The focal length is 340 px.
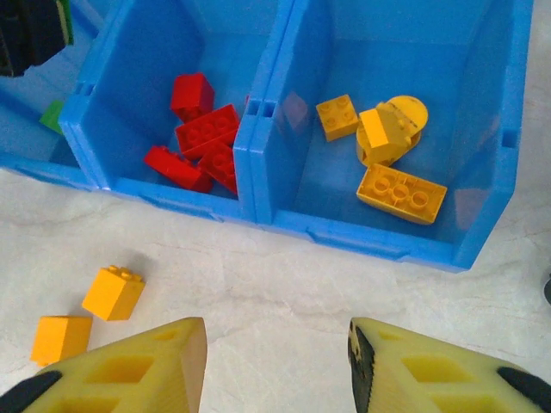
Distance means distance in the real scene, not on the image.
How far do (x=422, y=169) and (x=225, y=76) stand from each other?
0.755ft

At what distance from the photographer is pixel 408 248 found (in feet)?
0.77

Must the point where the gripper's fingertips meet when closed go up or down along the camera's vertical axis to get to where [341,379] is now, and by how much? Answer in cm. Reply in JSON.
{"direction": "down", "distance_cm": 10.3}

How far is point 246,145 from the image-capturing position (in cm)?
22.0

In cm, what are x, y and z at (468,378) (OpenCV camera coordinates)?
(3.6, 3.1, 6.1)

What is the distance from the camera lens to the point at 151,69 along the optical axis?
1.053 feet

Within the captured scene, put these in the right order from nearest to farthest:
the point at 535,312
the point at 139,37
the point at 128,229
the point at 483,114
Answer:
1. the point at 483,114
2. the point at 535,312
3. the point at 139,37
4. the point at 128,229

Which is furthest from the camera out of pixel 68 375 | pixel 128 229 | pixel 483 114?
pixel 128 229

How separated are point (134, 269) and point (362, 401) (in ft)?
0.99

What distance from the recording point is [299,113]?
275 millimetres

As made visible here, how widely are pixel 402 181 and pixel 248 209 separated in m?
0.13

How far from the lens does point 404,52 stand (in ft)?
1.10

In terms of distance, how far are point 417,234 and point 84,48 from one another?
1.437 feet

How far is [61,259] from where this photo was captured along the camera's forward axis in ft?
1.19

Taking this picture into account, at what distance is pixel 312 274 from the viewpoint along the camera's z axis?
0.30 meters

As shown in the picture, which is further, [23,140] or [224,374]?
[23,140]

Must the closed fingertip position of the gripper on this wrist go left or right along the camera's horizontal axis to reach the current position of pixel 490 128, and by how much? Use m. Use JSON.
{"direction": "right", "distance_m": 0.132}

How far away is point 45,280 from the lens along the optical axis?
358 millimetres

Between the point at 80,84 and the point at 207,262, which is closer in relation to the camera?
the point at 80,84

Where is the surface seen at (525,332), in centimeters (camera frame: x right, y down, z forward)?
(19.0, 9.4, 25.1)

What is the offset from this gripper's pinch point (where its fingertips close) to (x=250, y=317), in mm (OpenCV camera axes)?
(-20, 62, 206)

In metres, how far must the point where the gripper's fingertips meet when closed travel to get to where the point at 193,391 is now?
0.03

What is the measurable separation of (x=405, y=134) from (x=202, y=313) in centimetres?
23.6

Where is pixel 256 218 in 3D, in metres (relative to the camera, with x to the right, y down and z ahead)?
(-0.012, 0.009, 0.262)

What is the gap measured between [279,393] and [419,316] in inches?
5.13

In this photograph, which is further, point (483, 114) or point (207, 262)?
point (207, 262)

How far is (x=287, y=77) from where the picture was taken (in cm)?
23.1
